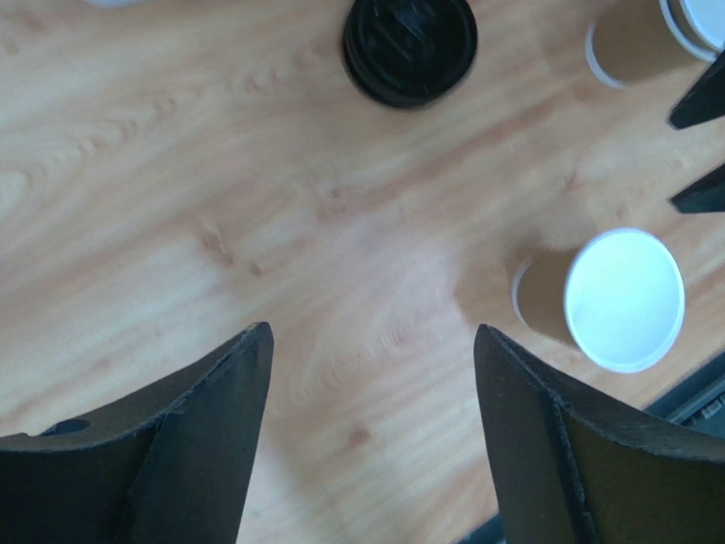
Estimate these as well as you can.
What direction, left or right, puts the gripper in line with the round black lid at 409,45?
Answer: right
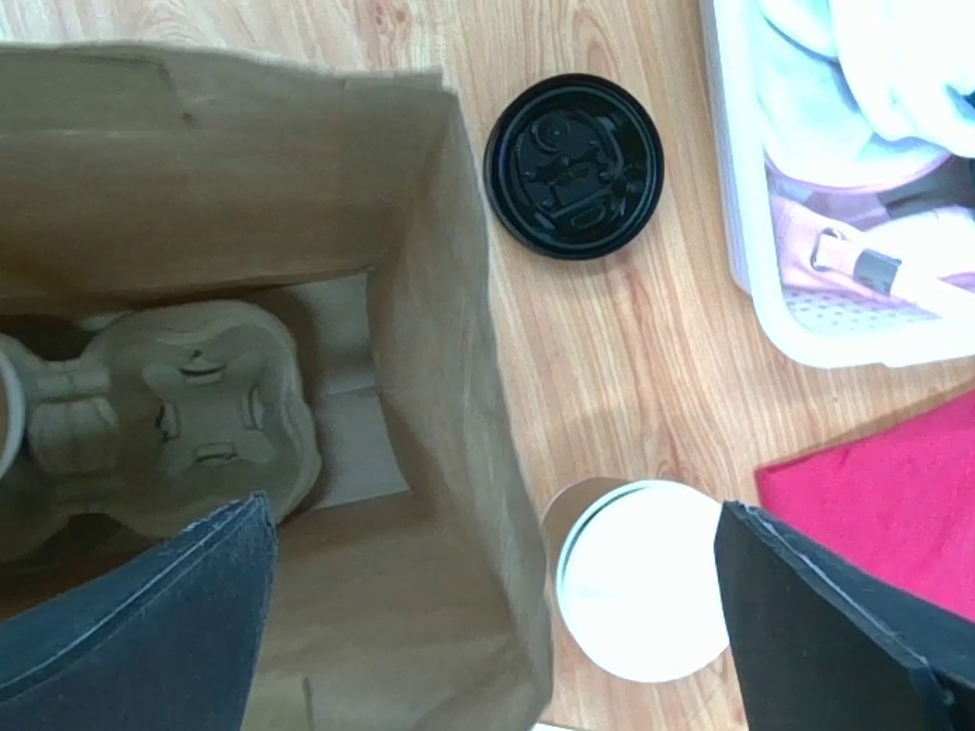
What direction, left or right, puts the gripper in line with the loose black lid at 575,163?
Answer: right
